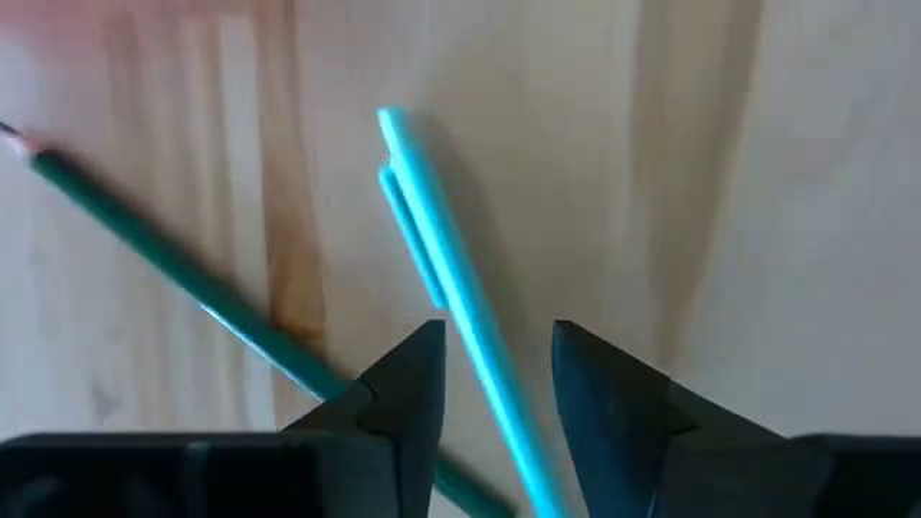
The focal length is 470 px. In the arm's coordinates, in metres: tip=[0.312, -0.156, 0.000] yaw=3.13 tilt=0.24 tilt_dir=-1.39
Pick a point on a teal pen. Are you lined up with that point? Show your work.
Teal pen: pixel (461, 311)
Where the gripper would land: (505, 332)
Gap right in the picture ≈ -0.011 m
Gap up in the picture ≈ 0.006 m
Picture right, in the arm's axes = (cos(yaw), sin(yaw)) = (cos(3.13), sin(3.13)) = (-1.000, 0.012)
Picture up, in the arm's axes = (-sin(yaw), cos(yaw)) = (-0.012, -1.000)
Move = gap right × picture right + gap up × picture up = -0.011 × (-1.000, 0.012) + 0.006 × (-0.012, -1.000) = (0.011, -0.006) m
Goal = tip + move = (0.312, -0.156) + (0.011, -0.006) = (0.323, -0.162) m
Distance to move = √(0.011² + (-0.006)²) = 0.013 m
Lined up (within 0.02 m)? 0.013 < 0.02, so yes
